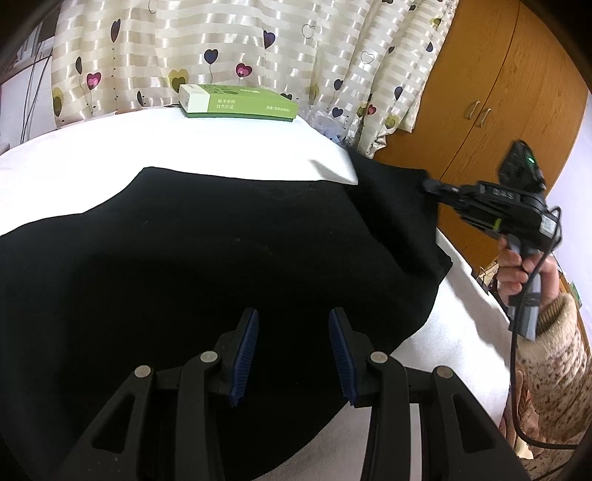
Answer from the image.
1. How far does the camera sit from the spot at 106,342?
approximately 8.8 cm
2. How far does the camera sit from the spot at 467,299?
approximately 22.4 cm
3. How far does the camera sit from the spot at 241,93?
approximately 36.1 cm
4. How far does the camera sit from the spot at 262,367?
approximately 11.6 cm
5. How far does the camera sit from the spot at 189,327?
approximately 11.6 cm
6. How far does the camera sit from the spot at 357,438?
approximately 9.7 cm
